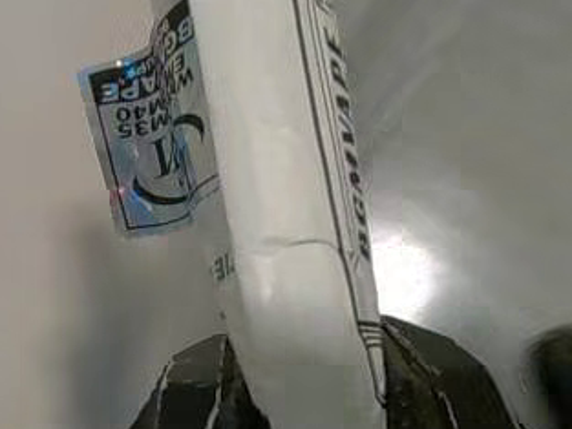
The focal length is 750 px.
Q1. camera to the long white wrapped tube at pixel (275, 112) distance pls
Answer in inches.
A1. 2.7

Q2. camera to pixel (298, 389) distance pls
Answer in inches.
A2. 2.6

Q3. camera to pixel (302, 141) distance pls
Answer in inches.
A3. 2.7

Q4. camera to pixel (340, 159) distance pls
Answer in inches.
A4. 2.8

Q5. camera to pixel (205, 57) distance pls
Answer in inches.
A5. 2.7

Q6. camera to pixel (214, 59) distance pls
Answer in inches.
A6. 2.7

